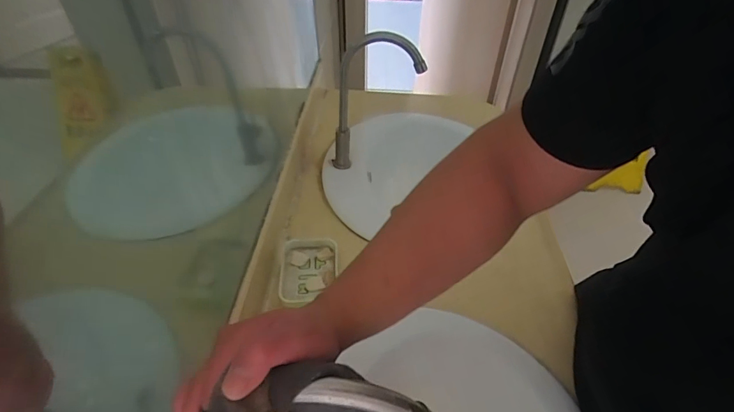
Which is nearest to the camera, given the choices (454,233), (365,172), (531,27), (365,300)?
(365,300)

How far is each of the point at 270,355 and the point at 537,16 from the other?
1448mm

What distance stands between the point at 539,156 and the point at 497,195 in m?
0.05

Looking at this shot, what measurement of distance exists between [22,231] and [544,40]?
148.5 cm

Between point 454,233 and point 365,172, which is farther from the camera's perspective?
point 365,172

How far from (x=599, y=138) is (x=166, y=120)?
1.00 m

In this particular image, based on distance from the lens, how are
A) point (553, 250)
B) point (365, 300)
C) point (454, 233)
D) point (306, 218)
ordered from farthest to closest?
point (306, 218)
point (553, 250)
point (454, 233)
point (365, 300)

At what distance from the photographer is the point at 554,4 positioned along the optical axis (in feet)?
4.23

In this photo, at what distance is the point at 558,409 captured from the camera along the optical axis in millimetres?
604

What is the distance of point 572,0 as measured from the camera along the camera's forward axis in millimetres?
1233

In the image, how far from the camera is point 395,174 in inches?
39.27

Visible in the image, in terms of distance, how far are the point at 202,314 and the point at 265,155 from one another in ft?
1.51

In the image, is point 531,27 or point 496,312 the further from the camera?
point 531,27

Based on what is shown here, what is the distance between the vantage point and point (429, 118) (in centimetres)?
109.0

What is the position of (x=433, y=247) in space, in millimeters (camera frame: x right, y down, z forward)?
(59, 37, 358)

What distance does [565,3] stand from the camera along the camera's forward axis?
1243 millimetres

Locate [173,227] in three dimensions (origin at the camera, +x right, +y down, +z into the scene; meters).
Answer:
(-0.379, 0.042, 0.790)

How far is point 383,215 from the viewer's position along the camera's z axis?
102.9 centimetres

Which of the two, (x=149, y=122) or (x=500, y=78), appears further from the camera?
(x=500, y=78)

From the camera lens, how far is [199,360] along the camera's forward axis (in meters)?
0.60

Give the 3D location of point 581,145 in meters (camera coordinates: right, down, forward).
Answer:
(0.190, -0.054, 0.357)

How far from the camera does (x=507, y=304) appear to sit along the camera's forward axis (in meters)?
0.67

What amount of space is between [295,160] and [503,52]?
3.574 ft
